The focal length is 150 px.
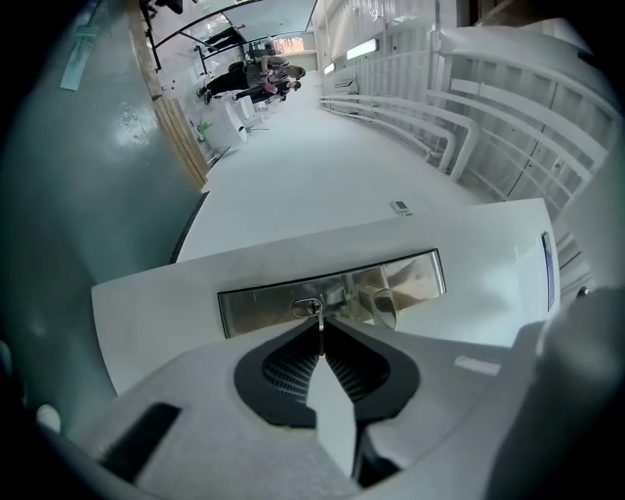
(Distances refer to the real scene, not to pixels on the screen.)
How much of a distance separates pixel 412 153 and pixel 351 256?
1763 mm

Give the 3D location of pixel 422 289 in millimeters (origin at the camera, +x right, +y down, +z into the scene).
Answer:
(139, 54, 161)

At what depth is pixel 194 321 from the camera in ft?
0.559

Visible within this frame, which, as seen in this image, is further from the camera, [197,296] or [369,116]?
[369,116]

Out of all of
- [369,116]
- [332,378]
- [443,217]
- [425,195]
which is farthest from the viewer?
[369,116]

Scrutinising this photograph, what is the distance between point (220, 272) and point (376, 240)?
20.8 centimetres

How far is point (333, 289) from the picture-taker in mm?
163

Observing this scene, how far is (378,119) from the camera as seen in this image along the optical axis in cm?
174.6

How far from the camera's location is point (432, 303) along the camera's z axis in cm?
16.5

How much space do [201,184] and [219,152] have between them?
100.1 centimetres

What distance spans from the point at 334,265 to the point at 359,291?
42 millimetres

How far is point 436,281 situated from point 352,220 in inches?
25.19

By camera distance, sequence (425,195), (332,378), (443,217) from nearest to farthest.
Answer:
(332,378)
(443,217)
(425,195)

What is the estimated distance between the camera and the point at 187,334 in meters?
0.168

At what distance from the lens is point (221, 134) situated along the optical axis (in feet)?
5.290

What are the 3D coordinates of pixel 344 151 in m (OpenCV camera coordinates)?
(0.302, -0.969, 1.322)

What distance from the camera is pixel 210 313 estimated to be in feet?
0.558

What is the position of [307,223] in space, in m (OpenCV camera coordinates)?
(-0.039, -0.135, 0.796)

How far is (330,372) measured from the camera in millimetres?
157

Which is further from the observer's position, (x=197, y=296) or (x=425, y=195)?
(x=425, y=195)

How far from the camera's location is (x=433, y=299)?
0.544 feet

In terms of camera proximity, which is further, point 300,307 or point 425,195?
point 425,195

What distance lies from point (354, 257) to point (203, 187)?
1840mm
